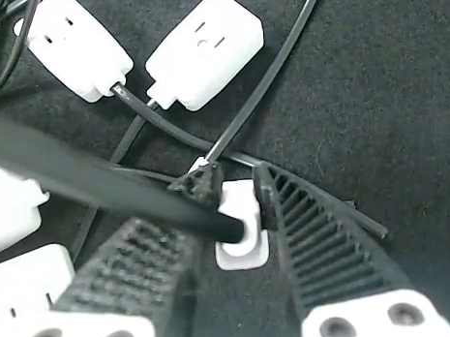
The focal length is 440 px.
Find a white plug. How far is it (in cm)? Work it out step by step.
Location: (72, 44)
Edges: (52, 73), (101, 24)
Span in the image = √((101 - 52)² + (73 - 24)²) = 69 px
True span ≈ 3.1 cm
Depth = focal length × true span / span in the image = 440 × 3.1 / 69 = 19.8 cm
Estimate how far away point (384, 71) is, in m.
0.201
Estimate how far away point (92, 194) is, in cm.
7.8
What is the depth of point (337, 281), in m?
0.086
